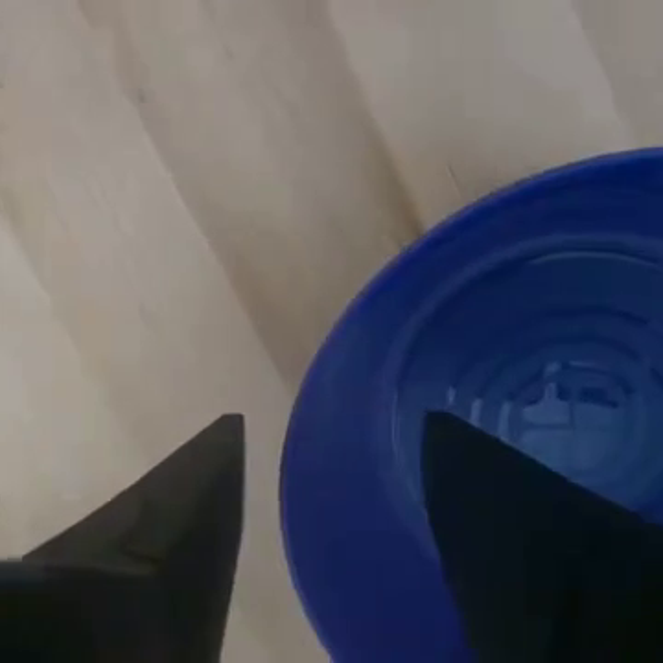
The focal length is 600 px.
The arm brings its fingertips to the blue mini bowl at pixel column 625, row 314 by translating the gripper 6 cm right, 2 cm up and 2 cm forward.
